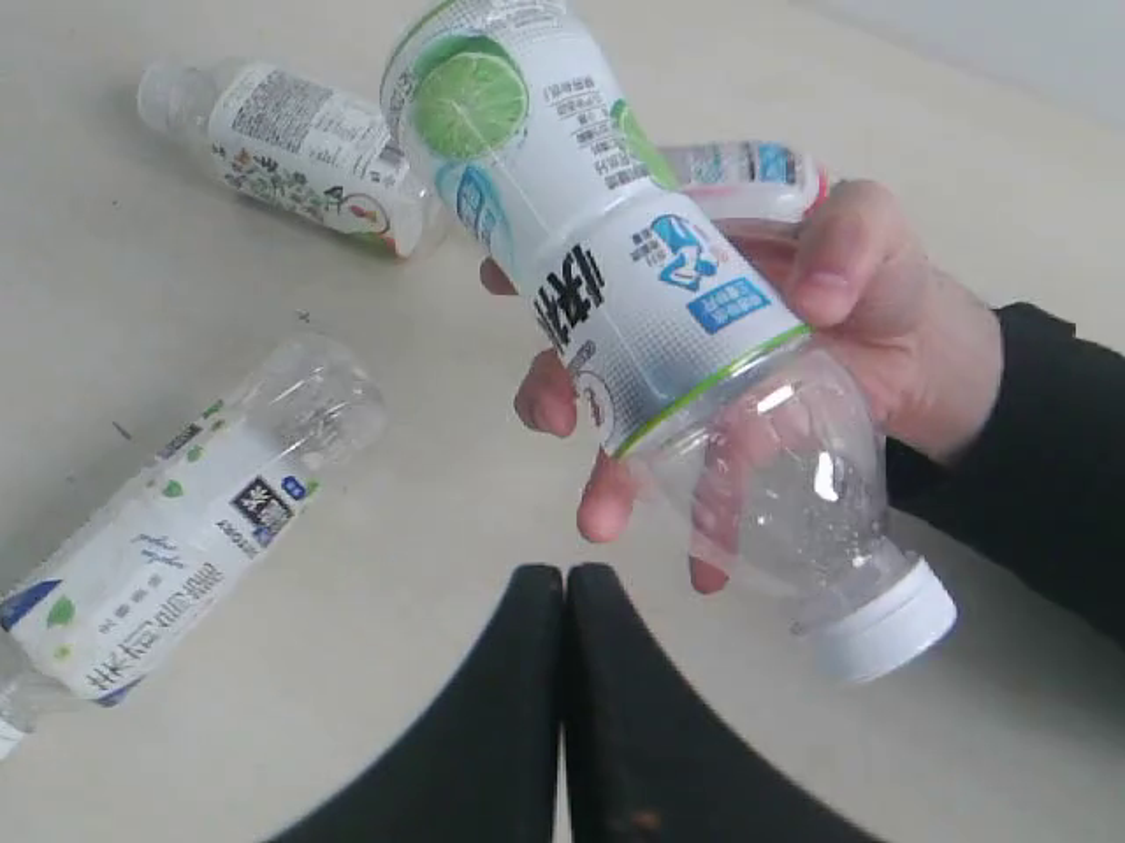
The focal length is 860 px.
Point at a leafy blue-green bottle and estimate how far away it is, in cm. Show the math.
Location: (167, 536)
Edges: (117, 493), (218, 601)
Apparent size = √((218 - 117)² + (601 - 493)²) = 148 px
Real size ≈ 6.1 cm
Distance = focal length × real size / apparent size = 860 × 6.1 / 148 = 35.4 cm
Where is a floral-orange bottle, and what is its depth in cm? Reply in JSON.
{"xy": [290, 148], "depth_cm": 45.6}
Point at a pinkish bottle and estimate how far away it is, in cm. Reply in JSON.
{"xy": [747, 171], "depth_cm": 46.5}
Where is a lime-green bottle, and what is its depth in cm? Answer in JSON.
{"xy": [607, 283], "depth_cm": 18.5}
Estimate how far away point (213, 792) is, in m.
0.363
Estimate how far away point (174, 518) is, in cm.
35.3
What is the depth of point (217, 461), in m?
0.365
